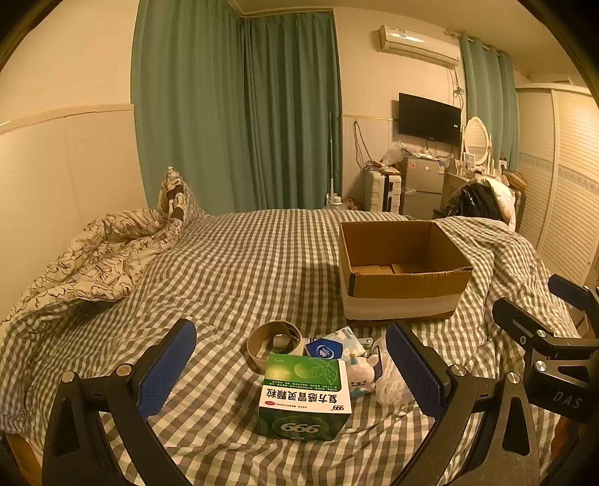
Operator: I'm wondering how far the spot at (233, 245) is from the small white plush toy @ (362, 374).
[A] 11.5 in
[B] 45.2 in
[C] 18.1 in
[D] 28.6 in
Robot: [C]
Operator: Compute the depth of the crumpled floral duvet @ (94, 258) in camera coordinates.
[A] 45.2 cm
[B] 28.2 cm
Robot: [A]
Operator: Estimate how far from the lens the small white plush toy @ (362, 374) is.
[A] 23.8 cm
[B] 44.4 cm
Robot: [A]
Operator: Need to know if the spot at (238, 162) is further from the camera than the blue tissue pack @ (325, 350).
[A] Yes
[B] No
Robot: [A]
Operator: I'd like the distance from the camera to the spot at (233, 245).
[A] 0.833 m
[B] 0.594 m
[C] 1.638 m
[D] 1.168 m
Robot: [B]
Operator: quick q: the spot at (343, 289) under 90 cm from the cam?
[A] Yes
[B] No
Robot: [A]
